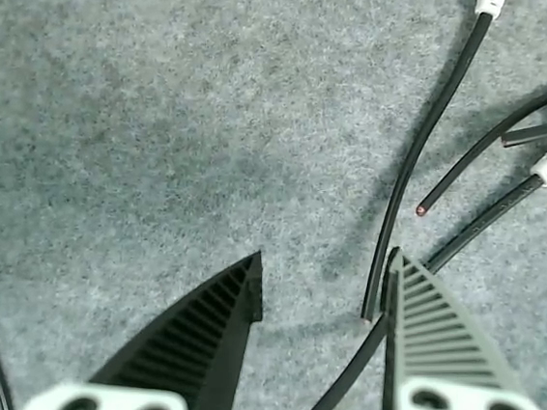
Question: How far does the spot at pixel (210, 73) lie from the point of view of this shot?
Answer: 16.8 centimeters

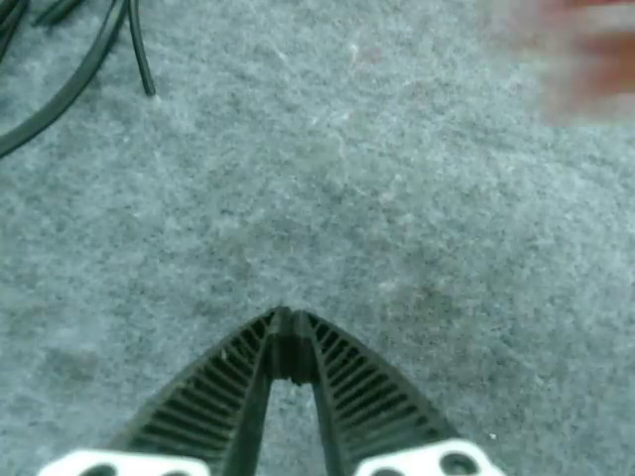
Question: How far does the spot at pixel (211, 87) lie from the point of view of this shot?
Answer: 16.2 centimeters

